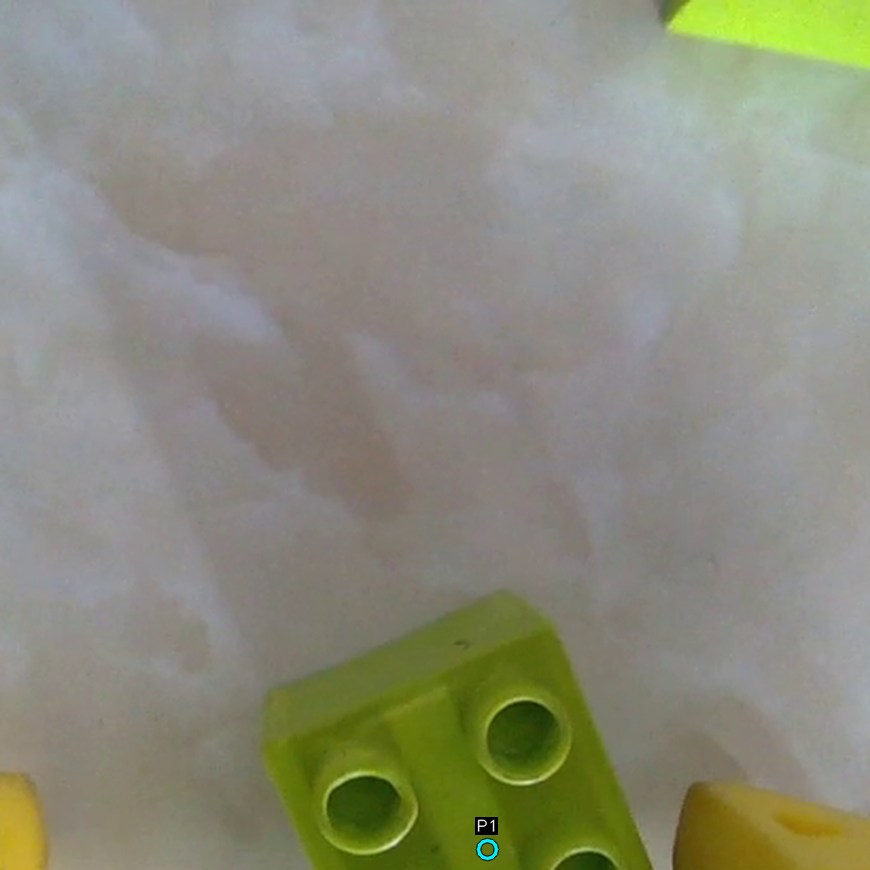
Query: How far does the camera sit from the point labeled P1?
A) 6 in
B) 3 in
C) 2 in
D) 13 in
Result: B
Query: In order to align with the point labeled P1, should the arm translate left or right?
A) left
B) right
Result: B
